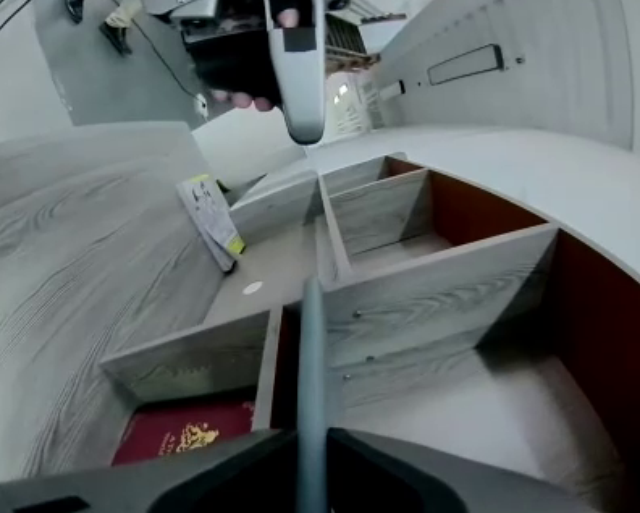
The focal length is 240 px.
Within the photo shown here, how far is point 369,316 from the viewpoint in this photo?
0.709ft

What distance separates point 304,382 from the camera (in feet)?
0.352

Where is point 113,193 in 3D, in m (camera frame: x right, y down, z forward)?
(-0.359, -0.130, 0.365)

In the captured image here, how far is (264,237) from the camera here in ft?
2.698

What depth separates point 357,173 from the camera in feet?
2.482

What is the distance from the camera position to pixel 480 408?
18.0 centimetres

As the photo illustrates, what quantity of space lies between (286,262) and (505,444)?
1.779 feet

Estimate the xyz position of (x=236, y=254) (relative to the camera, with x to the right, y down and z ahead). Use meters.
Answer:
(-0.238, -0.010, 0.688)

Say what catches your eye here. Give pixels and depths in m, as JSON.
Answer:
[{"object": "thin teal book", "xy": [309, 342], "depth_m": 0.124}]

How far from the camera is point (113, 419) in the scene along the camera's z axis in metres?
0.211

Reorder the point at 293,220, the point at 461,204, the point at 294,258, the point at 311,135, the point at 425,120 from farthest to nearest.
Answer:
the point at 425,120 > the point at 293,220 > the point at 294,258 > the point at 461,204 > the point at 311,135

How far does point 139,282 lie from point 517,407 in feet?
1.799

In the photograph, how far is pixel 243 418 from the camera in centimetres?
20.5

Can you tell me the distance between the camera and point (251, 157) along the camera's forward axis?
5.793 ft

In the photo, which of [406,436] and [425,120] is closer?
[406,436]

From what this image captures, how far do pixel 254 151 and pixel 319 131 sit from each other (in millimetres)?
1779

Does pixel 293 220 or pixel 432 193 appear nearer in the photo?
pixel 432 193

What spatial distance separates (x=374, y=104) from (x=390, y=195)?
5496 millimetres
